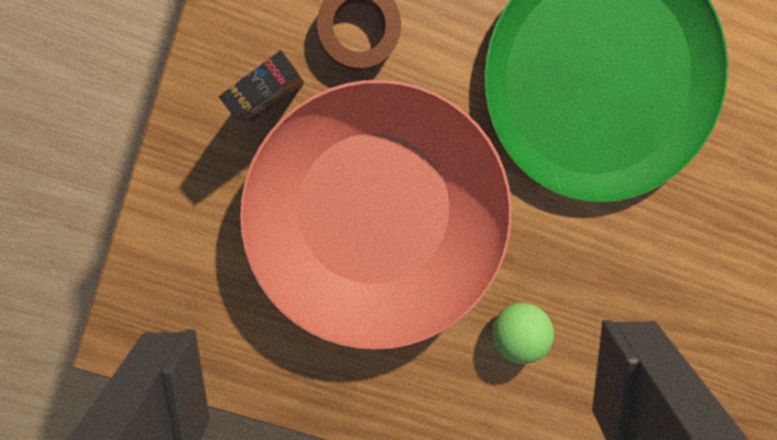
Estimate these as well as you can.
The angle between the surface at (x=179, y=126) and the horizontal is 0 deg.
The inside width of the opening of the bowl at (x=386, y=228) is 15.7 centimeters.
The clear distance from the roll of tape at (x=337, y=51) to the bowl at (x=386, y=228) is 1.9 centimeters.
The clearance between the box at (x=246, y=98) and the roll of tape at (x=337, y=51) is 2.2 centimeters.
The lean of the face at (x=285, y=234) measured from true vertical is 45 deg.
